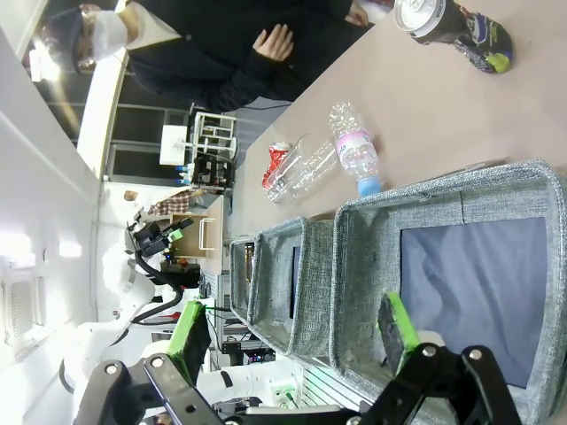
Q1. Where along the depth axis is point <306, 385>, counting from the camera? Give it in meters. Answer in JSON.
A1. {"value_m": 0.91}

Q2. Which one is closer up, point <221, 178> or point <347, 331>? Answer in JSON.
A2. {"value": "point <347, 331>"}

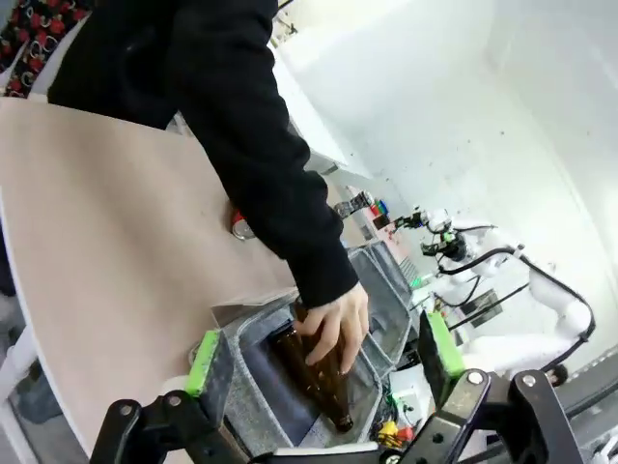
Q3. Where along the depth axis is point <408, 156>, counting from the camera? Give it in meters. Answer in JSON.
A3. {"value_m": 3.57}

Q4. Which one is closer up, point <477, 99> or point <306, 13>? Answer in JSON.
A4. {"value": "point <306, 13>"}

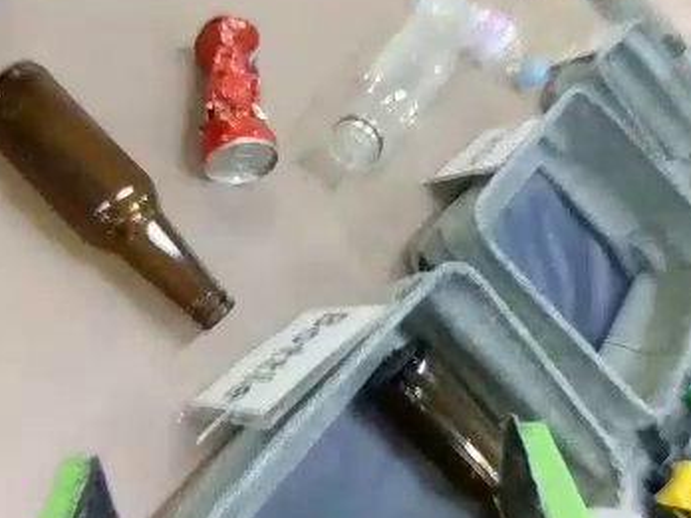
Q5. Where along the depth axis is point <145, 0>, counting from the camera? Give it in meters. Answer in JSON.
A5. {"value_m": 0.53}

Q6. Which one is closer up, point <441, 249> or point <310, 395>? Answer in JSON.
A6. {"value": "point <310, 395>"}

